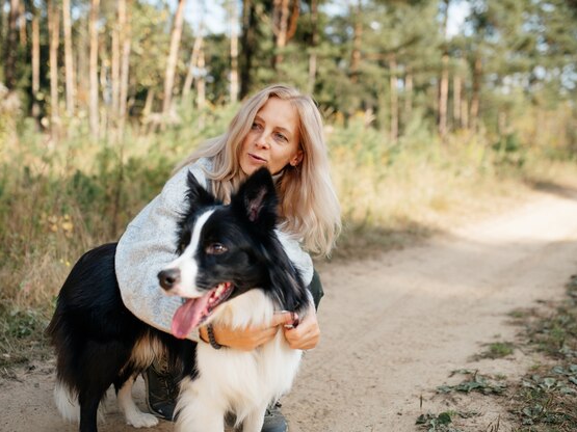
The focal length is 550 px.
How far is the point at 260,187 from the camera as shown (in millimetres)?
2345

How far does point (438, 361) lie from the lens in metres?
4.02

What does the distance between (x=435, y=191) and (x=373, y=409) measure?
833 centimetres

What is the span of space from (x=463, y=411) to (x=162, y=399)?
66.4 inches

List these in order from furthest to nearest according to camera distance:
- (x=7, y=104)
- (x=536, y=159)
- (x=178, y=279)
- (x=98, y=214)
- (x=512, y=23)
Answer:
1. (x=512, y=23)
2. (x=536, y=159)
3. (x=7, y=104)
4. (x=98, y=214)
5. (x=178, y=279)

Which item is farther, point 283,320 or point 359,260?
point 359,260

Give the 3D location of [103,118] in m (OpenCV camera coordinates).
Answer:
(-2.53, -1.33, 7.45)

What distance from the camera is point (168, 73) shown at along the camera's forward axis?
52.0ft

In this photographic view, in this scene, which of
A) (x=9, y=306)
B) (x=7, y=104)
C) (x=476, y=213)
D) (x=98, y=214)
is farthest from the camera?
(x=476, y=213)

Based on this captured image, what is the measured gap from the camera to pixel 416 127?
44.0 feet

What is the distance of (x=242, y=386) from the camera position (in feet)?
8.08

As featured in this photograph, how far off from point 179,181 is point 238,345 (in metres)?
0.86

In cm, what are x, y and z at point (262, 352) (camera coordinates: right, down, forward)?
(-12, 63, 254)

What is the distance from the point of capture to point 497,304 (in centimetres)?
550

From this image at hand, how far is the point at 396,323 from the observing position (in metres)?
4.91

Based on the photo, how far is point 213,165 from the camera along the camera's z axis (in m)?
3.06

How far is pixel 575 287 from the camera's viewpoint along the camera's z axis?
591 centimetres

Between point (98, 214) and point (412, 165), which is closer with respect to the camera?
point (98, 214)

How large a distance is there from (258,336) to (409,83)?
31475mm

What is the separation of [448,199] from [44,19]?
3093 cm

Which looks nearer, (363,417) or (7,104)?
(363,417)

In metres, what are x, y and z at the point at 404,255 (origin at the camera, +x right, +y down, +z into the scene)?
(1.57, 0.54, 7.45)

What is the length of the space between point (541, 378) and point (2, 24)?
32880mm
